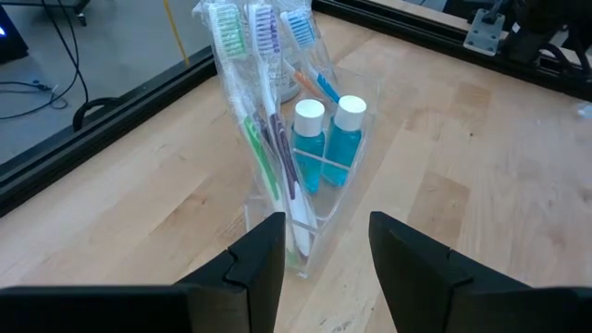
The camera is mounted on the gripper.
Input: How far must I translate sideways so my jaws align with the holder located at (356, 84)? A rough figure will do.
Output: Right 7 centimeters.
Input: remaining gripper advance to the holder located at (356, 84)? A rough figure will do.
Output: 34 centimeters.
